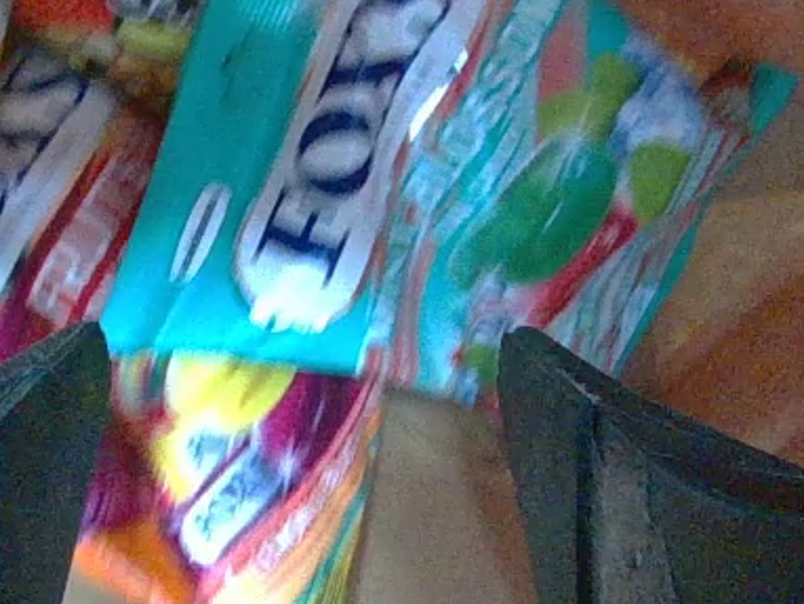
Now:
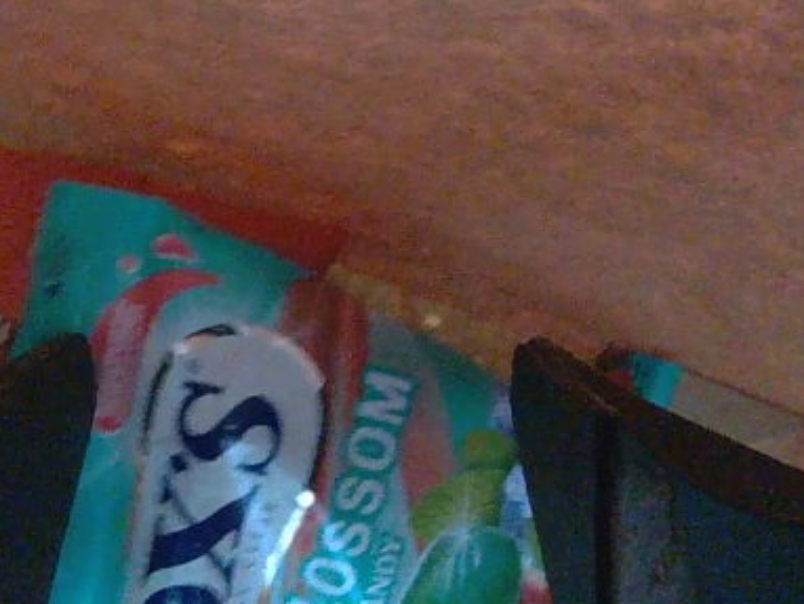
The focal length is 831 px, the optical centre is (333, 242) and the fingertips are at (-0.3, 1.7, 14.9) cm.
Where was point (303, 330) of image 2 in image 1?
out of view
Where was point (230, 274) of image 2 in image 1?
out of view
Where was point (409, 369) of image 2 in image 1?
out of view
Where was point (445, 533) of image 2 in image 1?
[560, 135]
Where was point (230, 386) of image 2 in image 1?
out of view
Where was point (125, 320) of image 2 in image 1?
out of view
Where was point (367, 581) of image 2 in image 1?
[491, 151]
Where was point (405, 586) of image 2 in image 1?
[518, 168]
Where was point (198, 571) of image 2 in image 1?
[362, 103]
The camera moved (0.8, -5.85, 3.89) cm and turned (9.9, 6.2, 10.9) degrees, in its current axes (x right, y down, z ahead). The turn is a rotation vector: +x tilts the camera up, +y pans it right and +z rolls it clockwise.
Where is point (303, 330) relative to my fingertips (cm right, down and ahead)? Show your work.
Same point in image 1: out of view, so can't triangulate
Depth by eye ≈ 15.9 cm
Right of the camera = (x − centre x) × depth / focal length = (303 − 333) × 15.9 / 831 = -0.6 cm
Down from the camera = (y − centre y) × depth / focal length = (330 − 242) × 15.9 / 831 = 1.7 cm
Offset = (right, down, depth) − fingertips = (-0.6, 1.7, 15.9) − (-0.3, 1.7, 14.9) = (-0.3, 0.0, 1.0) cm
Between the fingers? maybe
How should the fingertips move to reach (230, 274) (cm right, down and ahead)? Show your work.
Same point in image 1: out of view, so can't triangulate
Depth by eye ≈ 15.6 cm
Right of the camera = (x − centre x) × depth / focal length = (230 − 333) × 15.6 / 831 = -1.9 cm
Down from the camera = (y − centre y) × depth / focal length = (274 − 242) × 15.6 / 831 = 0.6 cm
Offset = (right, down, depth) − fingertips = (-1.9, 0.6, 15.6) − (-0.3, 1.7, 14.9) = (-1.6, -1.1, 0.7) cm
Between the fingers? maybe
